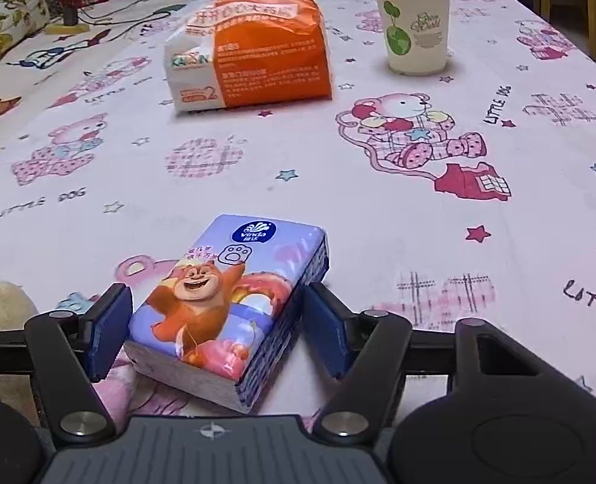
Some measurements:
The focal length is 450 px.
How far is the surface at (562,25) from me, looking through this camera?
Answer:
Along the camera's viewing axis, the surface at (562,25) is 147.5cm out.
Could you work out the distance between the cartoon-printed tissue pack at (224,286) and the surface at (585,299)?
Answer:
In the real scene, the cartoon-printed tissue pack at (224,286) and the surface at (585,299) are separated by 12.2cm, point to point.
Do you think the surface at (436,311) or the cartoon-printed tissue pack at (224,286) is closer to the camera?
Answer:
Between the surface at (436,311) and the cartoon-printed tissue pack at (224,286), the lens is nearest to the cartoon-printed tissue pack at (224,286).
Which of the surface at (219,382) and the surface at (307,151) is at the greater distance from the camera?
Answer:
Of the surface at (219,382) and the surface at (307,151), the more remote from the camera is the surface at (307,151).
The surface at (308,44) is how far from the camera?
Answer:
Relative to the camera, the surface at (308,44) sits at a depth of 24.6cm.
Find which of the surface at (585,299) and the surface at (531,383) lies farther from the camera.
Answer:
Of the two, the surface at (585,299) and the surface at (531,383), the farther is the surface at (585,299).
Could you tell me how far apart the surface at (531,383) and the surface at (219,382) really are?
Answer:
From the surface at (531,383) to the surface at (219,382) it is 6.6cm.
